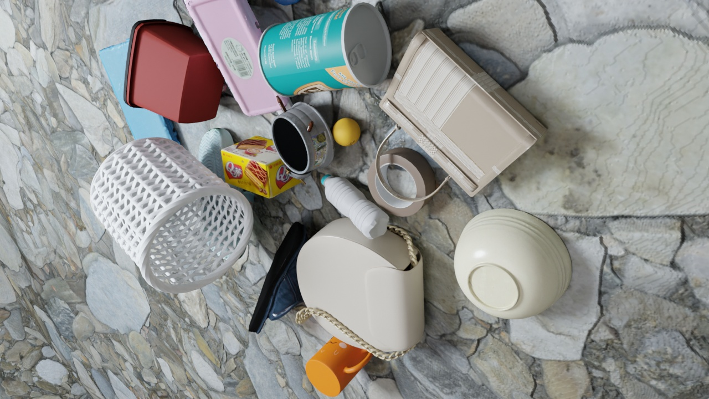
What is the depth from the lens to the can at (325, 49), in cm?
65.8
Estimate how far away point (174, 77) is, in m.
0.779
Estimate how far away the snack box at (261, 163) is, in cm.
83.1
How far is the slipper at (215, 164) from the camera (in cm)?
93.0
